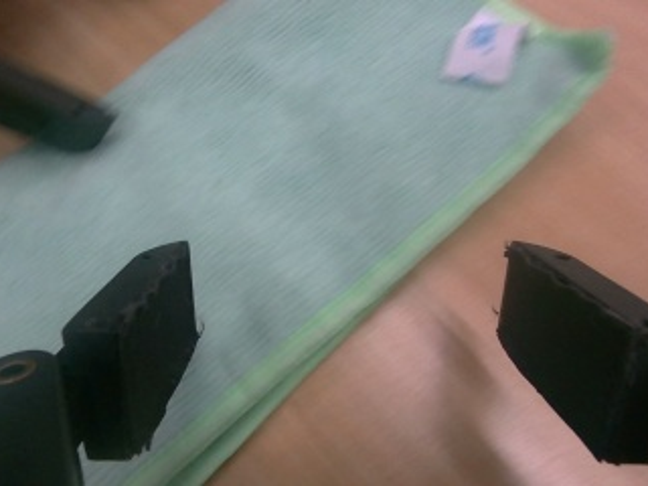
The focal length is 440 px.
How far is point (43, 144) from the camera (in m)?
0.163
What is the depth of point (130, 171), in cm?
15.5
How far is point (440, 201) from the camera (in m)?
0.141
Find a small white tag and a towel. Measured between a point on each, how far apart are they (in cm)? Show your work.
Small white tag: pixel (484, 47), depth ≈ 16.3 cm
Towel: pixel (266, 173), depth ≈ 15.1 cm
Offset across the image ≈ 9.4 cm
Depth offset = 16.3 - 15.1 = 1.2 cm
Straight-line distance = √(offset across the image² + depth offset²) = √(9.4² + 1.2²) = 9.5 cm
